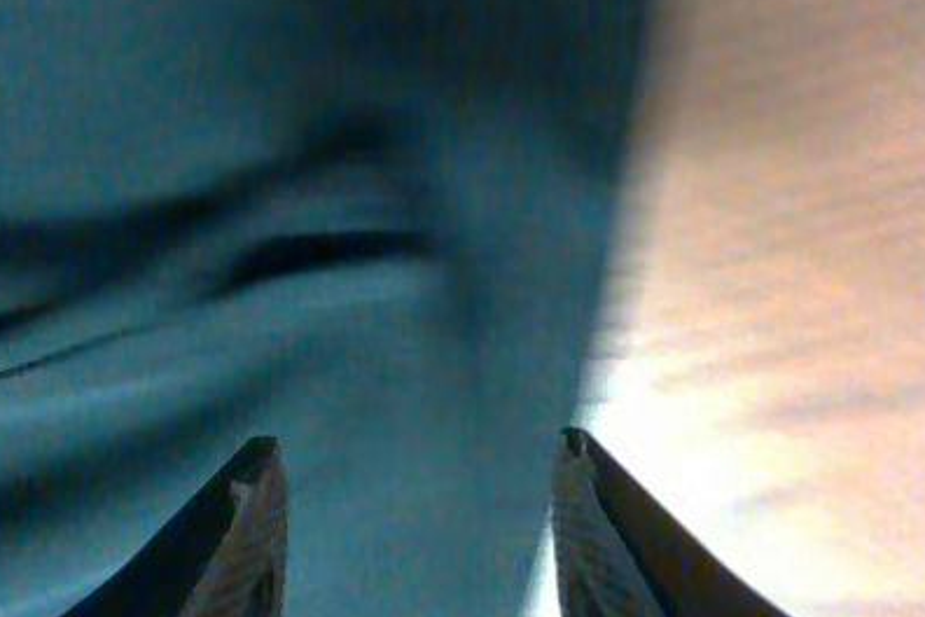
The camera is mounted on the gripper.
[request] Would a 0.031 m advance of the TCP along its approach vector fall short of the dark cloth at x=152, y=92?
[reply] yep
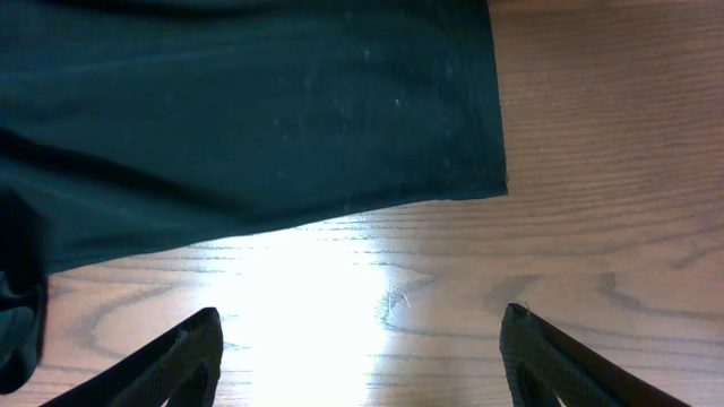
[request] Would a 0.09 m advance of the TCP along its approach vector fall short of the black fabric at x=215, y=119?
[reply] yep
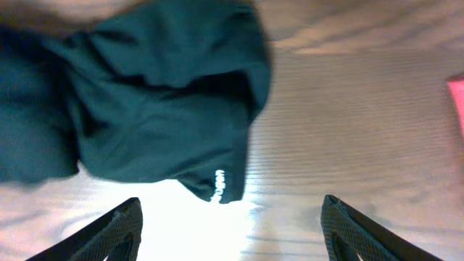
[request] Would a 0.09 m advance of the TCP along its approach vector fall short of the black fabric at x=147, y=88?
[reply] yep
